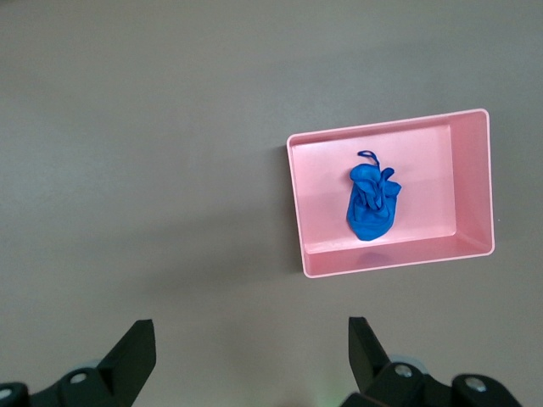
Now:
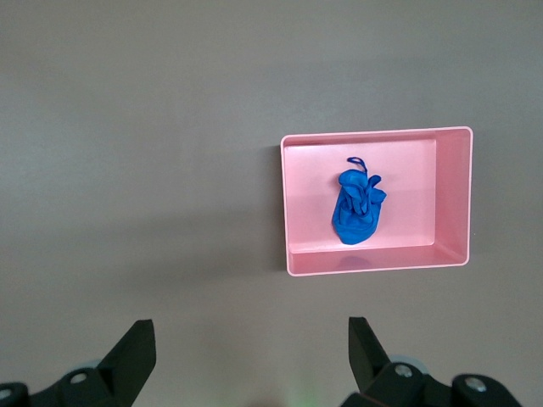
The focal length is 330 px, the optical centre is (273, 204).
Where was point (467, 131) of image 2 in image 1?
[483, 113]
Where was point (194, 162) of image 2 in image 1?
[202, 169]
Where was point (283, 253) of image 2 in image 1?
[299, 255]
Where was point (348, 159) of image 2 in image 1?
[358, 153]
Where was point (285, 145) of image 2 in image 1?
[292, 144]
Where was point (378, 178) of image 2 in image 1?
[391, 170]
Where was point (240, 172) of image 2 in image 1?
[249, 175]
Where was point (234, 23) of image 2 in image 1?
[231, 24]
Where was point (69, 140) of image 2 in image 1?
[78, 157]
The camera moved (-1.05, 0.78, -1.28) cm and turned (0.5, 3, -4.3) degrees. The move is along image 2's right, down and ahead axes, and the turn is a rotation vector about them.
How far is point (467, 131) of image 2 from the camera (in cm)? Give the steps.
Same point in image 1: (483, 113)
Lens distortion: small
Without the rotation = (483, 113) rotated by (-0.5, -3, 4.3) degrees = (465, 134)
Parallax in y = 134 - 131 = 3 px, too small to triangulate
Depth by eye ≈ 54.5 cm
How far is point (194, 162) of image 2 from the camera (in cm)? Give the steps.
Same point in image 1: (202, 169)
Lens distortion: small
Without the rotation = (202, 169) rotated by (-0.5, -3, 4.3) degrees = (187, 166)
Parallax in x = 187 - 194 = -7 px, too small to triangulate
Depth by eye ≈ 63.3 cm
